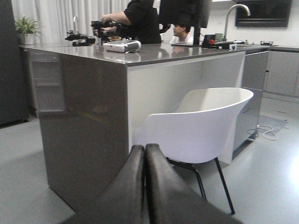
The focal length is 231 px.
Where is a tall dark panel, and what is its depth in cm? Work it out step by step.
Position in the image: (9, 61)
Edge pixels: (14, 21), (14, 123)
Size in pixels = 123 - 21 = 102 px
Physical size ≈ 110.1 cm
Distance from the camera = focal length · physical size / size in pixels = 231 · 110.1 / 102 = 249.3 cm
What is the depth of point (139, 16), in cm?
203.6
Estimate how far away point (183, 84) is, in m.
1.681
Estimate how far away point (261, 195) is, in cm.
153.4
